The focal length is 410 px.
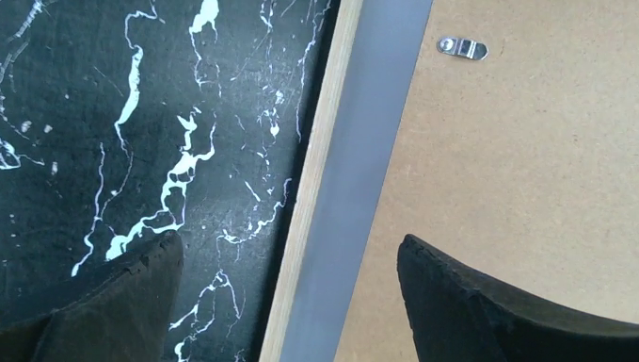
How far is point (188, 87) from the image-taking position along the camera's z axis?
0.255 metres

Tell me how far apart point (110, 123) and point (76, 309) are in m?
0.198

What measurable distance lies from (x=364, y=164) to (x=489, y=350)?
0.220 metres

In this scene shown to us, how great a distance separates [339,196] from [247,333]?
0.123 m

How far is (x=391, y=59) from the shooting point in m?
0.289

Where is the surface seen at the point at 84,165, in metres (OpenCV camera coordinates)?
(-0.147, -0.010, 0.244)

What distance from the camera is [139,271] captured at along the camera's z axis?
0.106m

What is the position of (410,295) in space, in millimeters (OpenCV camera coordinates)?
(30, 38, 135)

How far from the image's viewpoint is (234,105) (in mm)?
266

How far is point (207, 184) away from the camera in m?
0.269

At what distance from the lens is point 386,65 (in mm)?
289

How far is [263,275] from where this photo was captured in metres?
0.294

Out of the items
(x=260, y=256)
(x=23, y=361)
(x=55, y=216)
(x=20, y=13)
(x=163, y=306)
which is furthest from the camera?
(x=260, y=256)

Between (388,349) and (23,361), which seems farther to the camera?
(388,349)

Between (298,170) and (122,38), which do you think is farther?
(298,170)

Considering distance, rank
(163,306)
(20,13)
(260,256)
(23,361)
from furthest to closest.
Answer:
(260,256) → (20,13) → (163,306) → (23,361)

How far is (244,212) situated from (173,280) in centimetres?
14.3

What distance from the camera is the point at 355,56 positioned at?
28.1 centimetres

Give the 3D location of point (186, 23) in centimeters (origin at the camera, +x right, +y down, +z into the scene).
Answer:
(-8.2, -9.7, 24.8)

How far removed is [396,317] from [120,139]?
19.6cm

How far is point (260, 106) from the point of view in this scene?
0.888 ft

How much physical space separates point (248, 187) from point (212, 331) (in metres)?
0.110
